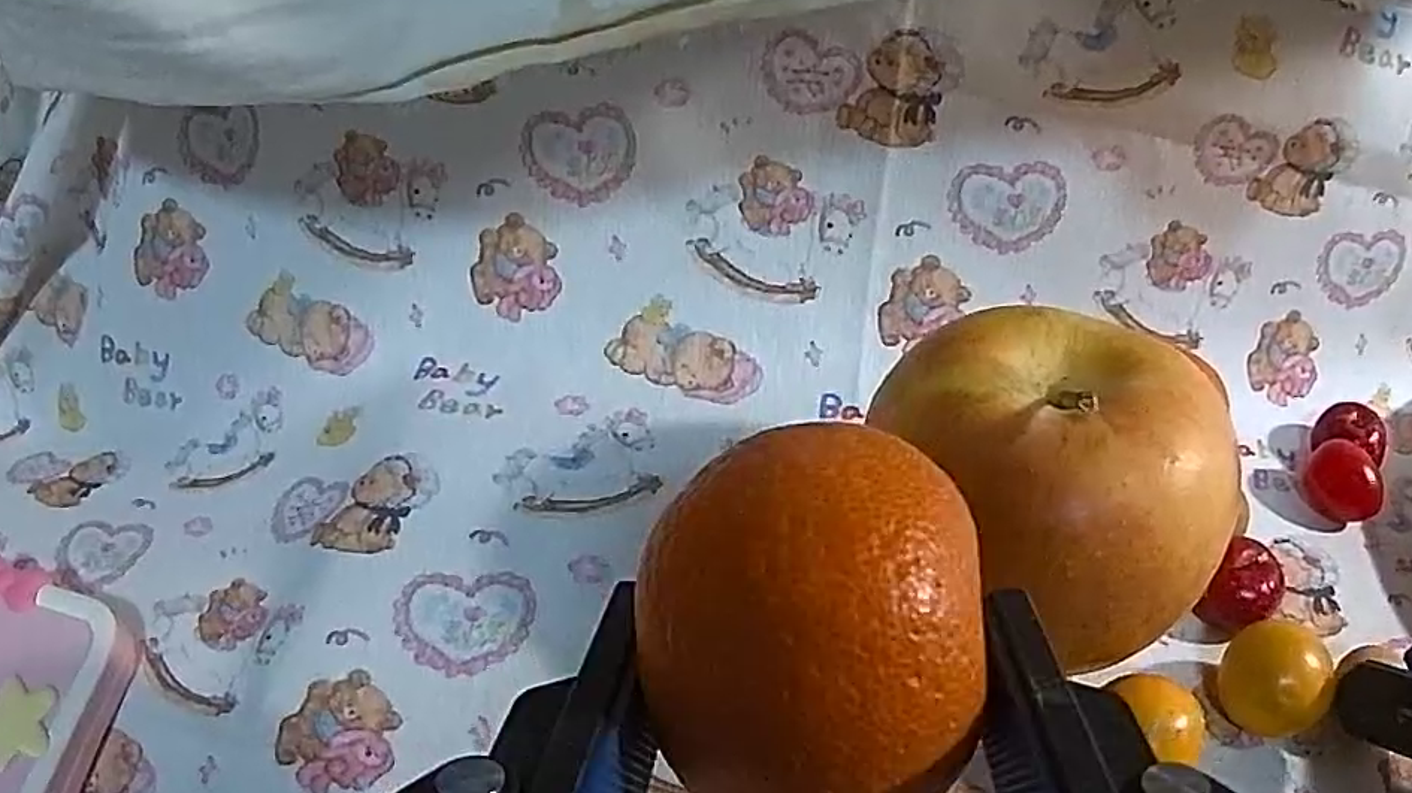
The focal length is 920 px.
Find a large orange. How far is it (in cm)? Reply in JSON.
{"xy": [812, 577], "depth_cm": 9.0}
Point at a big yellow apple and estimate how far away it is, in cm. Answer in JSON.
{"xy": [1085, 442], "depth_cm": 16.4}
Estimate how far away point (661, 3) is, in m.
0.176
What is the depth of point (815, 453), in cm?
10.1
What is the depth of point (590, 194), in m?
0.270
